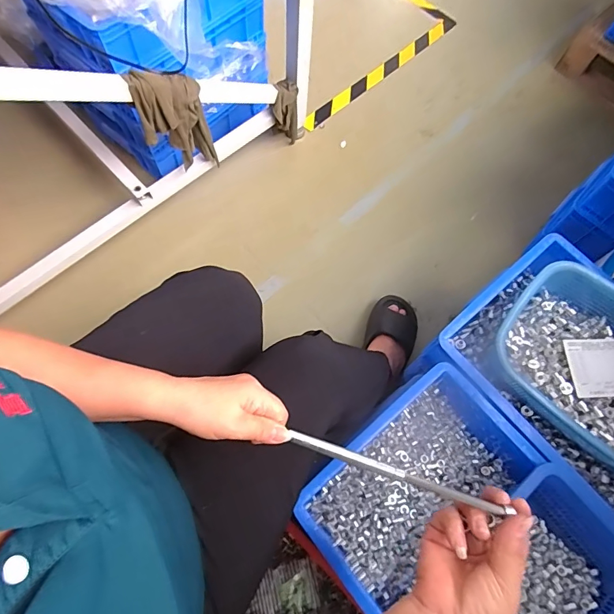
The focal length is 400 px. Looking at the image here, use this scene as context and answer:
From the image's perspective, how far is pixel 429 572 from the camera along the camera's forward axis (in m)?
0.341

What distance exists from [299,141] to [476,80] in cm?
61.3

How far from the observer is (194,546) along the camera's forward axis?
383 mm

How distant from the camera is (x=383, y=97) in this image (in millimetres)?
1220

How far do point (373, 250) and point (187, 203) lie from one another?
0.507m

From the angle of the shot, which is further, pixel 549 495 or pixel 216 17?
pixel 216 17

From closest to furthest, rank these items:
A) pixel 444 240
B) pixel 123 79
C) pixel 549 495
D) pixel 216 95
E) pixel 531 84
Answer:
pixel 549 495 < pixel 123 79 < pixel 216 95 < pixel 444 240 < pixel 531 84

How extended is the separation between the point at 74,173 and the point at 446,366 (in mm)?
1154

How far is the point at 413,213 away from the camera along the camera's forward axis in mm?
1048

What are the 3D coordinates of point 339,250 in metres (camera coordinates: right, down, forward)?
(0.081, -0.140, 0.998)

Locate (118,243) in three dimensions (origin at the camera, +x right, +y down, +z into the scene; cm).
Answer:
(-48.4, -16.2, 102.7)

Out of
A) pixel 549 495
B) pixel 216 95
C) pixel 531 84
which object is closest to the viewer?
pixel 549 495

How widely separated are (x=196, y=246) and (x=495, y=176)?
0.869m

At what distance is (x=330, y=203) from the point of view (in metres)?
1.068

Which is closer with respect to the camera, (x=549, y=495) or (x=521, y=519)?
(x=521, y=519)

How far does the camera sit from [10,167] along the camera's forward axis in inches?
45.07

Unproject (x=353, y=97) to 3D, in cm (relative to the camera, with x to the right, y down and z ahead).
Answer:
(13.9, -63.1, 120.9)

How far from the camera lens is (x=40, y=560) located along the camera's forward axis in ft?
0.631

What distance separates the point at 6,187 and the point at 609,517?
1566 mm

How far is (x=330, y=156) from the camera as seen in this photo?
1124 mm

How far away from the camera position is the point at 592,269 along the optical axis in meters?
0.665

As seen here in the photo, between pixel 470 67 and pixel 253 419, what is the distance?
136.5 centimetres
